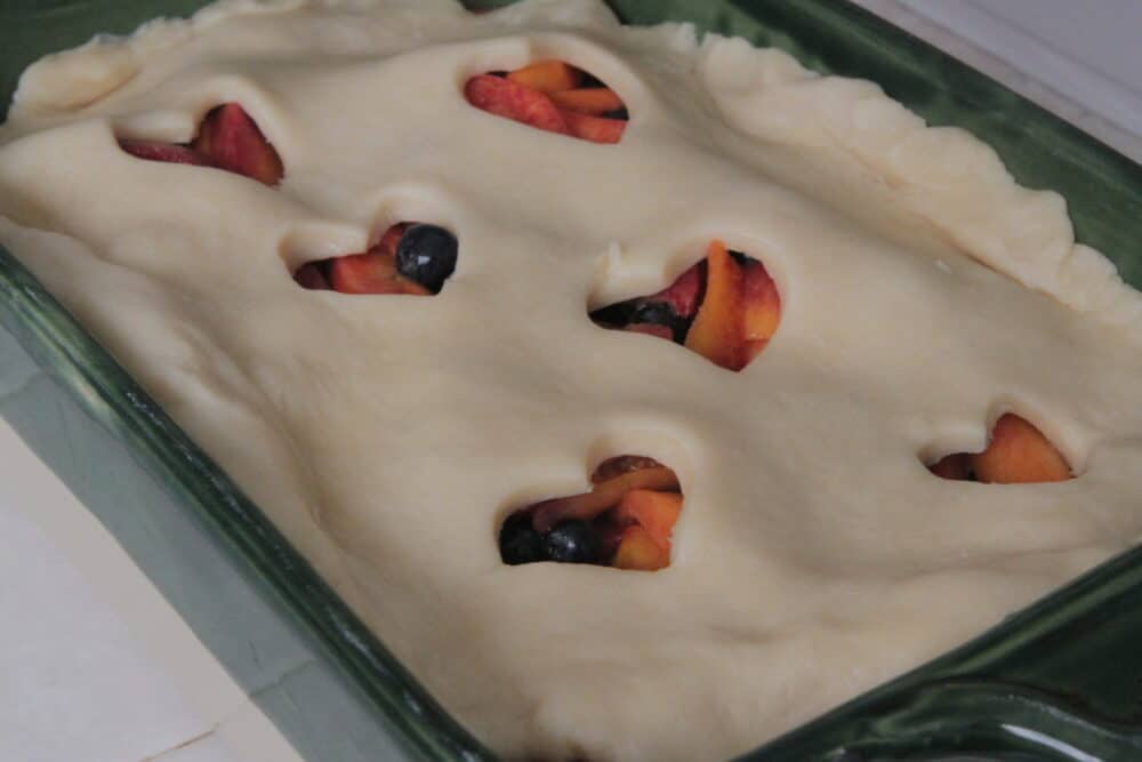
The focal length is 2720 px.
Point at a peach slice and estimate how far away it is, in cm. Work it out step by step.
Location: (601, 497)
Opposite edges: (531, 521), (673, 472)
Size in the image = sqrt((673 - 531)^2 + (521 - 472)^2) = 150 px
Real size ≈ 2.9 cm
Distance = focal length * real size / size in the image = 2720 * 2.9 / 150 = 52.6 cm
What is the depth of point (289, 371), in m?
0.528
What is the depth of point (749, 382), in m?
0.539
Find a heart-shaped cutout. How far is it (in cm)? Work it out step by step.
Location: (707, 310)
Opposite edges: (593, 319), (780, 303)
Size in the image = sqrt((780 - 593)^2 + (319 - 303)^2) = 188 px
Real size ≈ 3.9 cm
Distance = focal length * real size / size in the image = 2720 * 3.9 / 188 = 56.4 cm
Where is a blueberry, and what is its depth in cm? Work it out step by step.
Location: (426, 255)
Opposite edges: (419, 225), (435, 293)
Size in the image = sqrt((435 - 419)^2 + (293 - 225)^2) = 70 px
Real size ≈ 1.4 cm
Distance = focal length * real size / size in the image = 2720 * 1.4 / 70 = 54.4 cm
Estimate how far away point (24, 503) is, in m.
0.558
